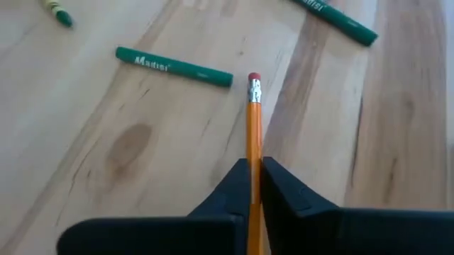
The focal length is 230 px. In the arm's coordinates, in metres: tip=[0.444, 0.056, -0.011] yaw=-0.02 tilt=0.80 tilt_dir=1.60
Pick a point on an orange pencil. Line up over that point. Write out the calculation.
Orange pencil: pixel (254, 89)
Going straight down, the gripper lands at: (253, 167)
Offset right in the picture: about 0.001 m
Offset up in the picture: about 0.031 m
Picture right, in the arm's axes = (cos(yaw), sin(yaw)) = (cos(-0.02), sin(-0.02)) = (1.000, -0.020)
Picture up, in the arm's axes = (-sin(yaw), cos(yaw)) = (0.020, 1.000)
Move = offset right * picture right + offset up * picture up = 0.001 * (1.000, -0.020) + 0.031 * (0.020, 1.000) = (0.002, 0.031) m
New position = tip + move = (0.444, 0.056) + (0.002, 0.031) = (0.446, 0.087) m
Length of the move = sqrt(0.002^2 + 0.031^2) = 0.031 m
Lined up to begin with (within 0.02 m)? 0.031 >= 0.02, so no
